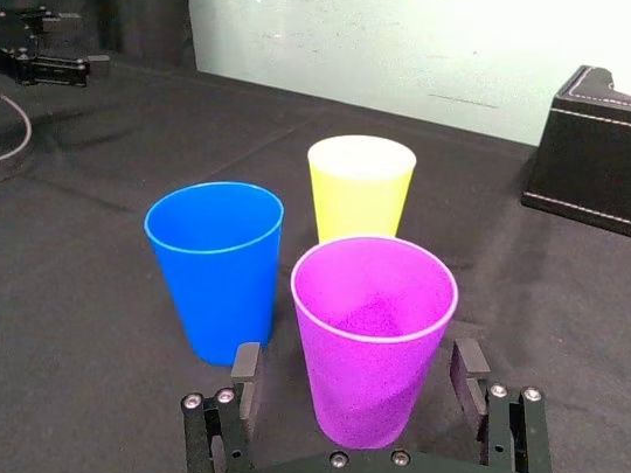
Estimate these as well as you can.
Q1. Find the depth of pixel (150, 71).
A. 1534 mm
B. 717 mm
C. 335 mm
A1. B. 717 mm

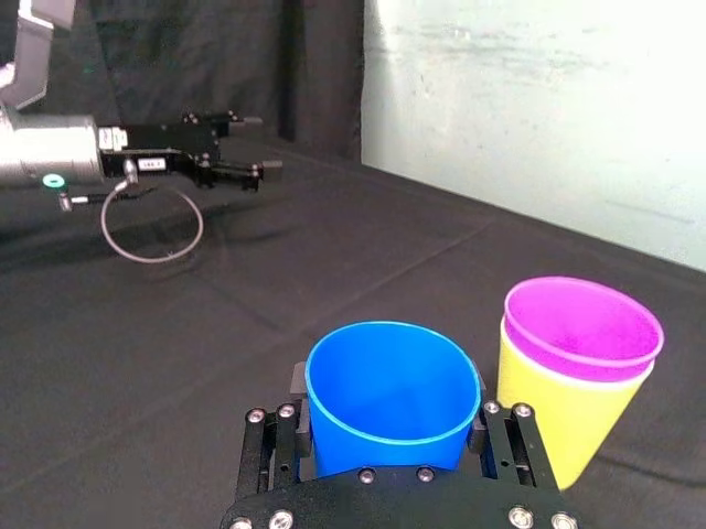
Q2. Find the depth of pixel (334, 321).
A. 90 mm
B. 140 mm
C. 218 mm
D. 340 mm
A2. D. 340 mm

